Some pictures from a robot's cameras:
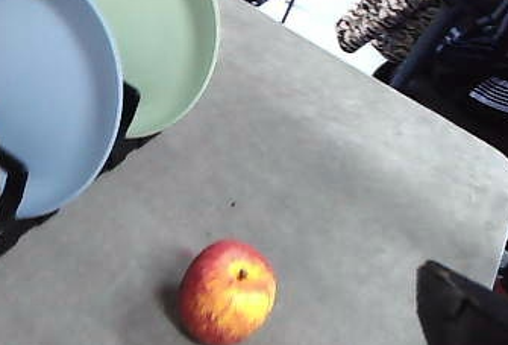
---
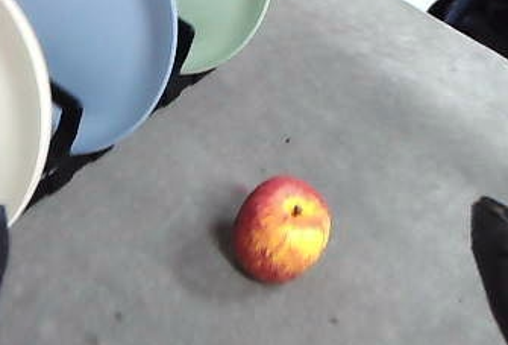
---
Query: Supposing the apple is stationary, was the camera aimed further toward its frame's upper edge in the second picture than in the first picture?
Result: no
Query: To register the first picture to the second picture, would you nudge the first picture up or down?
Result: up
